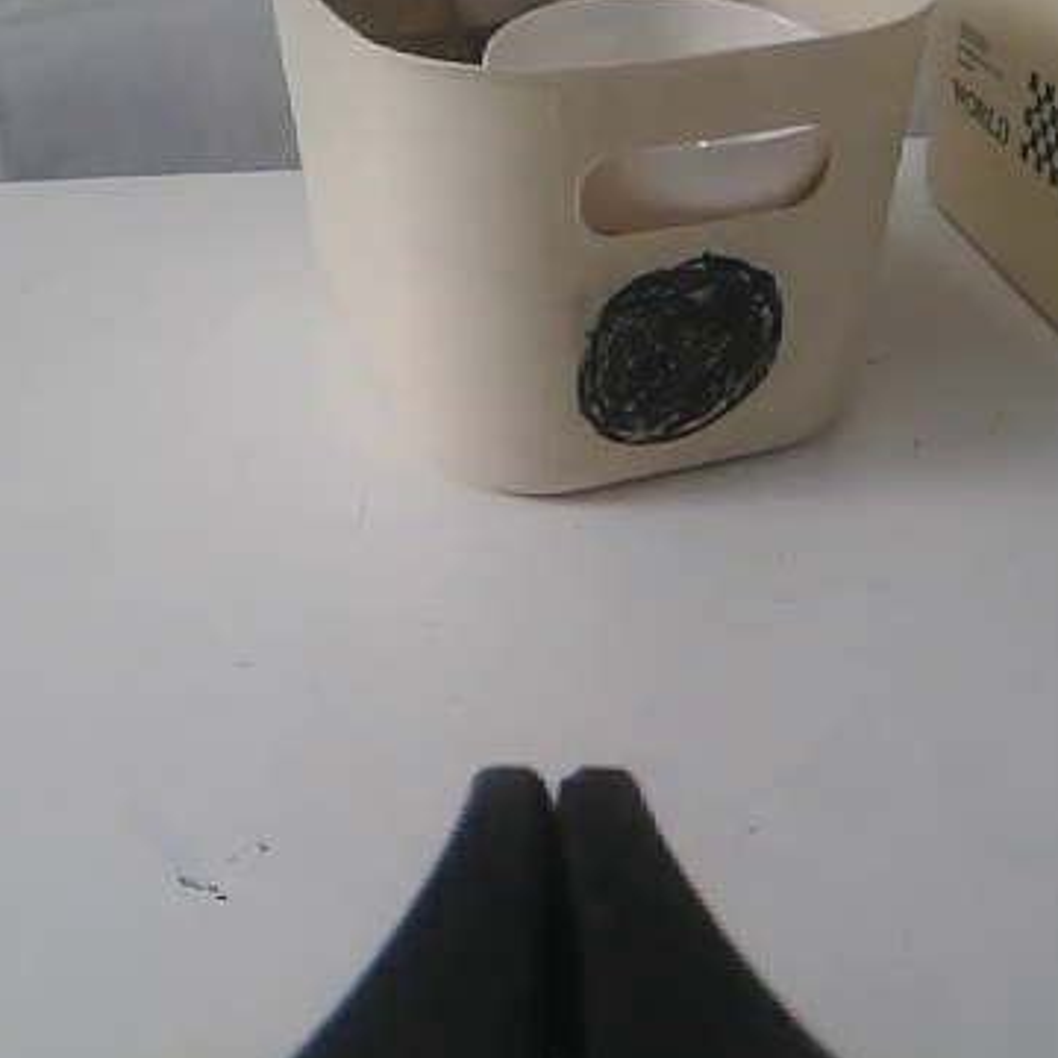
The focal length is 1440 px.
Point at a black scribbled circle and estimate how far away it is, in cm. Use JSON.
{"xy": [686, 345], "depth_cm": 43.9}
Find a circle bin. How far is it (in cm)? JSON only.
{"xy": [553, 354], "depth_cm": 42.8}
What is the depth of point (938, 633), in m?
0.41
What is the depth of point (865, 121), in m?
0.41
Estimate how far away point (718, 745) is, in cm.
36.7
